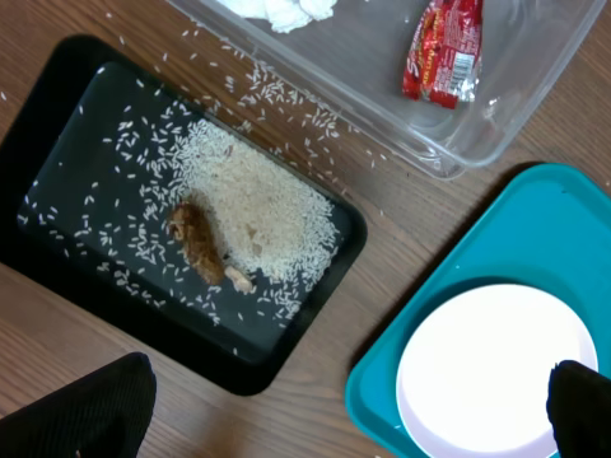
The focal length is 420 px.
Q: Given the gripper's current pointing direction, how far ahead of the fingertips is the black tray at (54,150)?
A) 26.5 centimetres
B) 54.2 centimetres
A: A)
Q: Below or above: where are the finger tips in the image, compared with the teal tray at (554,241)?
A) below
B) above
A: A)
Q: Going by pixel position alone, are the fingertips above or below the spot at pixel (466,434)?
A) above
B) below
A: A)
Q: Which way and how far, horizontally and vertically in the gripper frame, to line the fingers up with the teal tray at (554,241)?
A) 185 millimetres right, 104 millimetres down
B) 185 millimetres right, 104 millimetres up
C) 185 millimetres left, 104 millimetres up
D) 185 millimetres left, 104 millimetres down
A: A)
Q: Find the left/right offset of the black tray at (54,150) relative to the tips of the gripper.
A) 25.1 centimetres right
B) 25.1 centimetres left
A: B)
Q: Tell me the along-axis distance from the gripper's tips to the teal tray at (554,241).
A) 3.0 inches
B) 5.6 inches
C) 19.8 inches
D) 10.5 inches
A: D)
